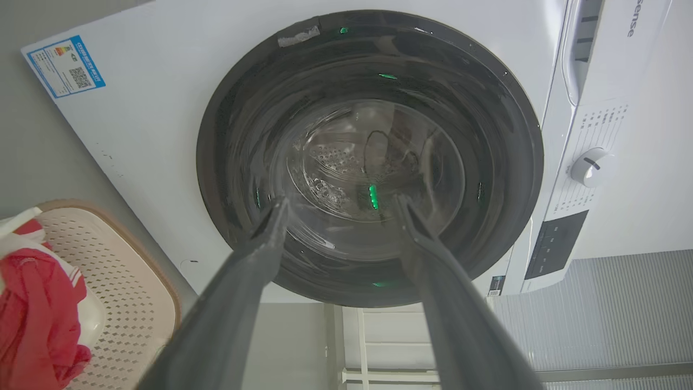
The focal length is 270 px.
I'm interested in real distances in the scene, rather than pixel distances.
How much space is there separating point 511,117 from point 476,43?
10.1cm

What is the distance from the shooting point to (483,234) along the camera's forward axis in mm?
422

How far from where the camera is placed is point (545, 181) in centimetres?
41.4

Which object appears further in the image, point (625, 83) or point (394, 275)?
point (394, 275)

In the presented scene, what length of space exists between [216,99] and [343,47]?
176 millimetres

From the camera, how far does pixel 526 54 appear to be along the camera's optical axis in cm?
31.3

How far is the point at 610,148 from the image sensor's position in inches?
15.29

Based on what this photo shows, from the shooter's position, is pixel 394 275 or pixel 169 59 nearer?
pixel 169 59

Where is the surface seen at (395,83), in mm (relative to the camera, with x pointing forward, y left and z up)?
(325, -61, 126)

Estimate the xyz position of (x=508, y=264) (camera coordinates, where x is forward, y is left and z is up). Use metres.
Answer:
(0.524, -0.324, -0.156)

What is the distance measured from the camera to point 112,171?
1.540ft

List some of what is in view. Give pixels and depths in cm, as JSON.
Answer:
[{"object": "dial", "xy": [592, 167], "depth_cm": 38.7}]

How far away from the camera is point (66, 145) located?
0.432m

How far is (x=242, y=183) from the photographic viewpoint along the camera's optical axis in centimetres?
41.7

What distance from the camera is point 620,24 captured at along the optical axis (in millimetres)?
294

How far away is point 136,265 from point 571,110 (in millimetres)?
676

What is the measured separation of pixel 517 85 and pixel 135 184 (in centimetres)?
62.3
